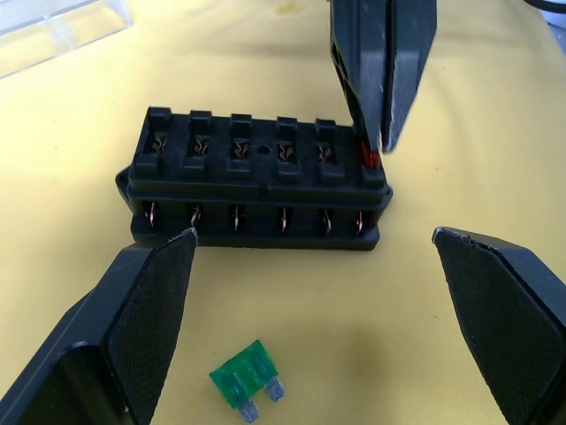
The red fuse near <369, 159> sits 0.122 metres from the camera.
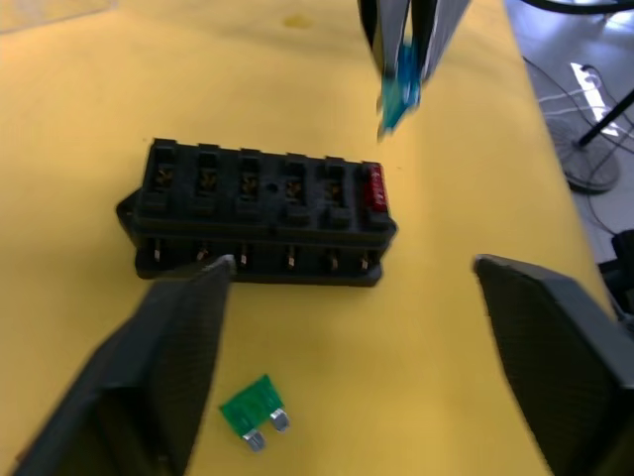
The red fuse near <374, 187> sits 0.151 metres from the camera.
